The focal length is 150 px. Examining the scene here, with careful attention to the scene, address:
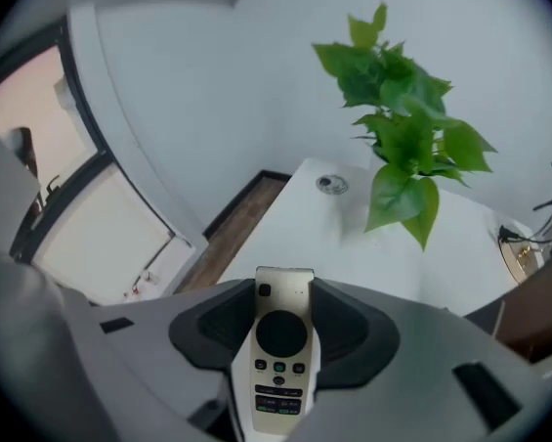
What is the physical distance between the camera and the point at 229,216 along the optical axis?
138.3 centimetres

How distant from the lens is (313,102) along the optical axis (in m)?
0.808

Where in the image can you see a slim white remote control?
(281,352)

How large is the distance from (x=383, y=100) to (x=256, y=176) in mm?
1529

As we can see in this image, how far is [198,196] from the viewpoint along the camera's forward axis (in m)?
1.051

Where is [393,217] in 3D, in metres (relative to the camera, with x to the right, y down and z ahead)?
(0.122, -0.002, 0.130)

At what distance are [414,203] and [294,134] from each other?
117.2 cm

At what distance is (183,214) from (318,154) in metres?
1.148

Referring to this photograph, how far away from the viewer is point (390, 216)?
0.430 ft

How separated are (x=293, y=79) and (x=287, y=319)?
47.33 inches

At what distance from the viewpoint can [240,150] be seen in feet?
3.987

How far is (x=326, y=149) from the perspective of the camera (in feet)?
3.402

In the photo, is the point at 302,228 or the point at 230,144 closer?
the point at 302,228

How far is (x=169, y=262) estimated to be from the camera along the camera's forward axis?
1006 mm

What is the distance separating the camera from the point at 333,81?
25.43 inches

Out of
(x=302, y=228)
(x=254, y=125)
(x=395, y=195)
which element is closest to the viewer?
(x=395, y=195)

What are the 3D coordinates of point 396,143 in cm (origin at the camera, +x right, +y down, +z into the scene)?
(12.2, -7.7, 11.2)

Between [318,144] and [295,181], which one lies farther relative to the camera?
[318,144]
